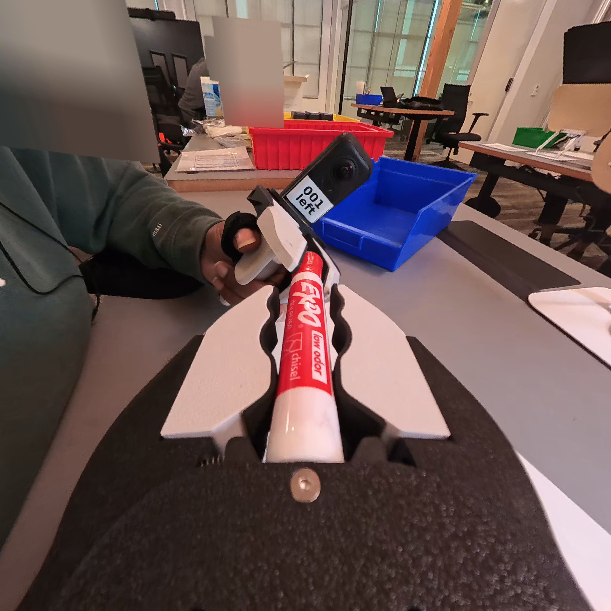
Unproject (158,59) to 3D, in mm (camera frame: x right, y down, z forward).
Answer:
(-1642, -2733, 2853)

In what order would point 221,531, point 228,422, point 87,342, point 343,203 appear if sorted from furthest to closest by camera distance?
point 343,203
point 87,342
point 228,422
point 221,531

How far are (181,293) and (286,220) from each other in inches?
9.37

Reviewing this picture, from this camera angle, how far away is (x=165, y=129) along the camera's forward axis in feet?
9.427

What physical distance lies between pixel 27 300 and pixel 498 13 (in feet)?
21.300

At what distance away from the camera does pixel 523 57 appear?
3580mm

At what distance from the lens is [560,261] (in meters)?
0.456

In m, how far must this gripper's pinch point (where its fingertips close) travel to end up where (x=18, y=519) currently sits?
0.233

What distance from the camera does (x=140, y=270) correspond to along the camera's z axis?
34.5 cm

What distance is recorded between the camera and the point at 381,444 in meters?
0.059

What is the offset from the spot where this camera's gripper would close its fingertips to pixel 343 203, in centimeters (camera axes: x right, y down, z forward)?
(8.2, -20.9, 40.4)

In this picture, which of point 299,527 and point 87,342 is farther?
point 87,342

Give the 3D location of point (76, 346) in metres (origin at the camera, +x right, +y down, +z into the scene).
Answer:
(-0.217, 0.039, 0.243)

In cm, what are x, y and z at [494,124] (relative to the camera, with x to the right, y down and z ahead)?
(300.7, -287.1, 407.5)

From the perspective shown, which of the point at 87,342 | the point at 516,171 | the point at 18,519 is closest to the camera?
the point at 18,519

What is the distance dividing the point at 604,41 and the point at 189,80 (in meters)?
2.833

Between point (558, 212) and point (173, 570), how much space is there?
2.765m

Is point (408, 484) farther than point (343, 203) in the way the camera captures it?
No

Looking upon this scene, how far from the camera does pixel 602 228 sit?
1.429m

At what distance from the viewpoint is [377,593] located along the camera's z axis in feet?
0.124

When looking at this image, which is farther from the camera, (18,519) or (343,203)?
(343,203)

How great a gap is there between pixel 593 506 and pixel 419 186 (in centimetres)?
56.0

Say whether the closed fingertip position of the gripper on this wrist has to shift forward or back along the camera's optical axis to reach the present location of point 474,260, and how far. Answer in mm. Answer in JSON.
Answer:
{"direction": "forward", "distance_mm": 303}

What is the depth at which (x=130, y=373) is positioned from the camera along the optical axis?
0.247m

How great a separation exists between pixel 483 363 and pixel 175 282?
377 mm

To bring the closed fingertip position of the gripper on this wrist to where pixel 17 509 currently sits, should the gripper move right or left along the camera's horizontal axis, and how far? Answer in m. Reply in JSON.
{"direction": "left", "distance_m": 0.186}

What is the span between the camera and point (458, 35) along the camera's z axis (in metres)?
4.401
